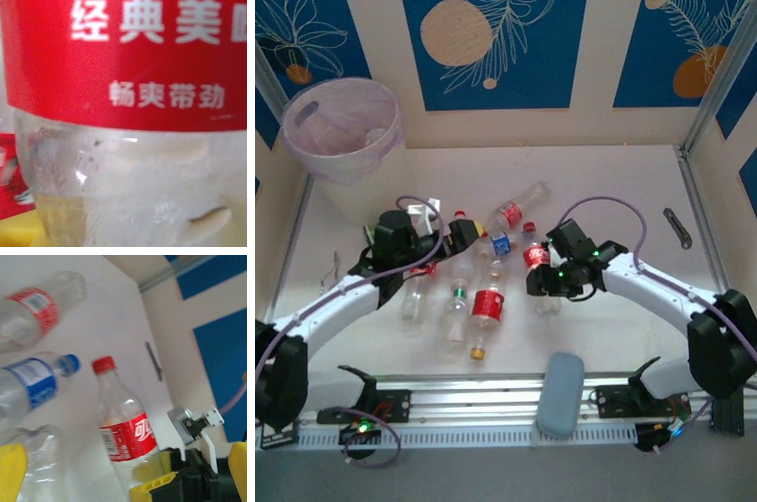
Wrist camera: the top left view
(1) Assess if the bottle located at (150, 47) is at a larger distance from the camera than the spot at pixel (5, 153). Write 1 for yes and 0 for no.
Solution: 0
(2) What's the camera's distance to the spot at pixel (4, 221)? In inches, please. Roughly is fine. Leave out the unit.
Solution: 3
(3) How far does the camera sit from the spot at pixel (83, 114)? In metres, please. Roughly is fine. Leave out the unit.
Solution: 0.06
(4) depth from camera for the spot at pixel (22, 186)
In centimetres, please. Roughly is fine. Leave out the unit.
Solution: 15
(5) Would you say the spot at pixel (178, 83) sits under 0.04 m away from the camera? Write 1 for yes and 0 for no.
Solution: 0
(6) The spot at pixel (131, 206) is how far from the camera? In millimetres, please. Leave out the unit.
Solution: 54
